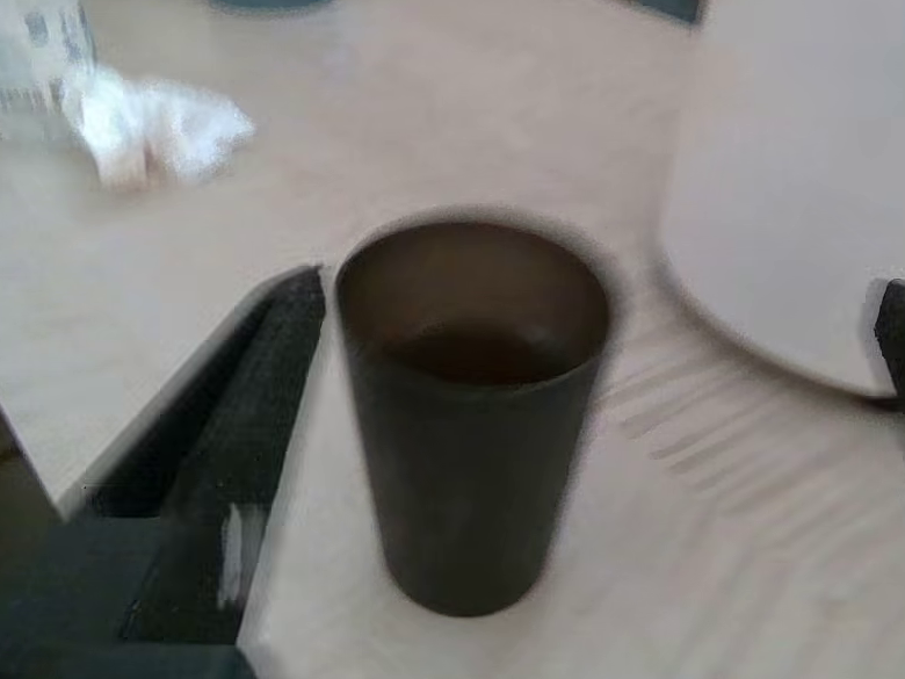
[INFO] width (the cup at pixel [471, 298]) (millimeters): 66
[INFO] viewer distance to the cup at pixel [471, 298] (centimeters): 24.7
